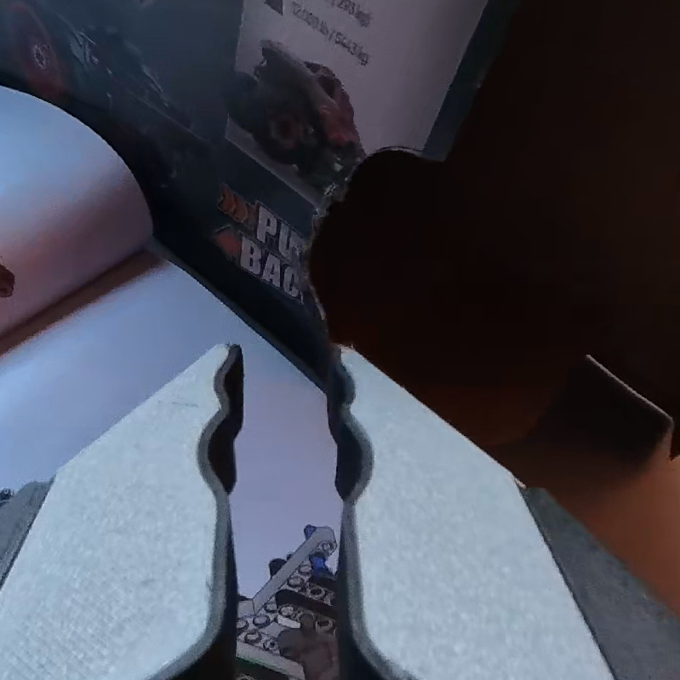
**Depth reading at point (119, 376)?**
About 0.20 m

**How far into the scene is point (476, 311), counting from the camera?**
About 0.25 m

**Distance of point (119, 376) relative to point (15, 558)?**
About 0.13 m

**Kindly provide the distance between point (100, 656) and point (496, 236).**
About 0.21 m

